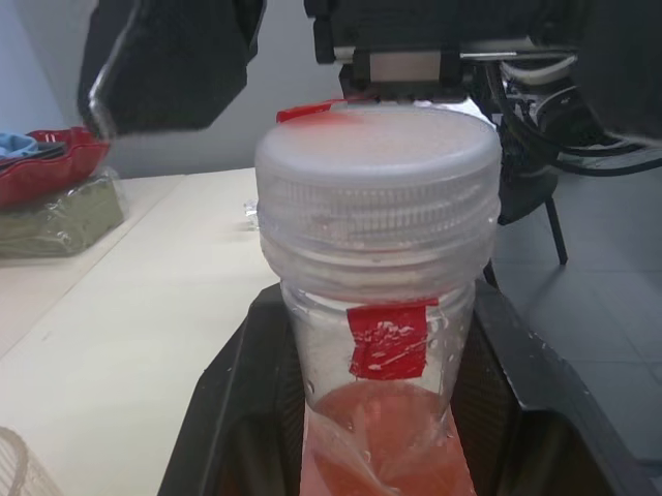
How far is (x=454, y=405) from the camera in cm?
7.4

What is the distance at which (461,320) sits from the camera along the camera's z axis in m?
0.064

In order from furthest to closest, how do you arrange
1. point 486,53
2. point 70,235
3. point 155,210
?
1. point 155,210
2. point 70,235
3. point 486,53

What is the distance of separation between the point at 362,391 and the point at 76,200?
49.5 centimetres

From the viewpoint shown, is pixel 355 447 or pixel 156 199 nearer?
pixel 355 447

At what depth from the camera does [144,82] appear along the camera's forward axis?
2.50 inches

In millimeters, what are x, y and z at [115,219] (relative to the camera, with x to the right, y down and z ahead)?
(-274, -36, 517)

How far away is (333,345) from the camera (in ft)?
0.207

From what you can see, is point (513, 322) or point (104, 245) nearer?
point (513, 322)

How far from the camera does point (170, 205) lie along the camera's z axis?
58.1cm

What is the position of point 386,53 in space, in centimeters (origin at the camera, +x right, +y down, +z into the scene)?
(1.5, -5.1, 10.6)

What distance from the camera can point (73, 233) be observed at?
1.490 ft

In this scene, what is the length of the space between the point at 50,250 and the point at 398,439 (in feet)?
1.651

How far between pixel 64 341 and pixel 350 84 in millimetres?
339

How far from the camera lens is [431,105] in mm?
115

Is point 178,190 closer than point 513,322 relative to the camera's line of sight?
No

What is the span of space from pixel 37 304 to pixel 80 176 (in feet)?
0.521

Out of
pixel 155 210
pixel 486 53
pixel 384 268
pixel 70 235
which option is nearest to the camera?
pixel 384 268

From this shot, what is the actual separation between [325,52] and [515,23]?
0.048 metres

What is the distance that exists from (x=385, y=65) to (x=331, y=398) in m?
0.085

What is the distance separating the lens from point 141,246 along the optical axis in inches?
18.75

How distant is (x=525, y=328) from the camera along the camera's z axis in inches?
2.51

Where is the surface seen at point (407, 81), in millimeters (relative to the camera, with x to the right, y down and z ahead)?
(21, -45, 110)
